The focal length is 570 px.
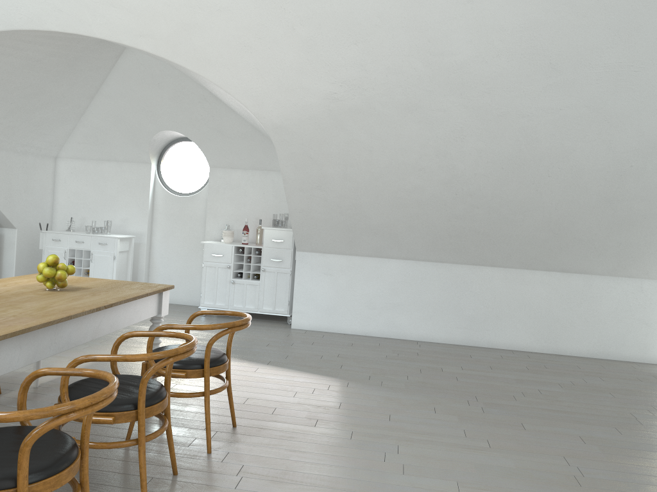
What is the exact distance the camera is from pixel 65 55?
5.72m

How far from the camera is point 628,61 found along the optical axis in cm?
400

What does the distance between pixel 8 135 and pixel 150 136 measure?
159cm

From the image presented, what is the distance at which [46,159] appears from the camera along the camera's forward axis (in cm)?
758

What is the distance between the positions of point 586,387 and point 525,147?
2.18m

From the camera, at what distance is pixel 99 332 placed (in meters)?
3.07

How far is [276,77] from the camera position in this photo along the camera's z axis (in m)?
4.54

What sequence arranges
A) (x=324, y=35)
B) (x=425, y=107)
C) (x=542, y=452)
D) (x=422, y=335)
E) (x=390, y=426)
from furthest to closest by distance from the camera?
(x=422, y=335)
(x=425, y=107)
(x=324, y=35)
(x=390, y=426)
(x=542, y=452)

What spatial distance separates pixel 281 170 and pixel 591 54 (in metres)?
2.81

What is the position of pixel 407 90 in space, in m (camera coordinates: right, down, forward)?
(0.62, -1.09, 4.46)

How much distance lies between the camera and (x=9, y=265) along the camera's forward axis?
712 cm

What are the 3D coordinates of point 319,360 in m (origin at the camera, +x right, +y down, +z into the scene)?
(-0.08, 1.23, 5.28)

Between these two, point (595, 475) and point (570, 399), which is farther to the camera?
point (570, 399)

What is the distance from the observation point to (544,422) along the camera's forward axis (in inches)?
159

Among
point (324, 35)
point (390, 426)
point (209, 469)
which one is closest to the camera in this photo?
point (209, 469)

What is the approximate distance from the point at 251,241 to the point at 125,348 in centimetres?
254

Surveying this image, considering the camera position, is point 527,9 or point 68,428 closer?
point 68,428

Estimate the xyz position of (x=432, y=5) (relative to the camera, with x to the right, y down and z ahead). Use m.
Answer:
(0.70, -1.51, 3.84)

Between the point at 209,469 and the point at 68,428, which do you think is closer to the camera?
the point at 209,469

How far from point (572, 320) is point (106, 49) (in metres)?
5.83

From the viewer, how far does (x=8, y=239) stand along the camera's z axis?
23.3ft

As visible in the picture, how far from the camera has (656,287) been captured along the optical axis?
6.13 meters

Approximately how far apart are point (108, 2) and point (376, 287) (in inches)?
156
